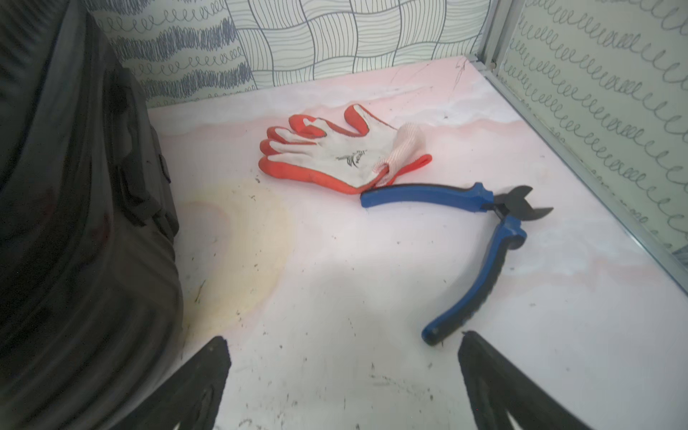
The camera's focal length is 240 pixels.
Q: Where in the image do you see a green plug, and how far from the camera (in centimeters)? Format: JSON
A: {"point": null, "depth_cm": null}
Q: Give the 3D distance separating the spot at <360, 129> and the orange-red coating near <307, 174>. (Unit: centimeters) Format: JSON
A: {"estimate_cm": 9.0}
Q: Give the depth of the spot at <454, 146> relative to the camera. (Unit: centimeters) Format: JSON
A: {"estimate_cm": 26.5}
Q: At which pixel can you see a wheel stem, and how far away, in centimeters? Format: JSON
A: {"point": null, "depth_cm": null}
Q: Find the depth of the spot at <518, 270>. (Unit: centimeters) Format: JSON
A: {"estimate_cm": 18.1}
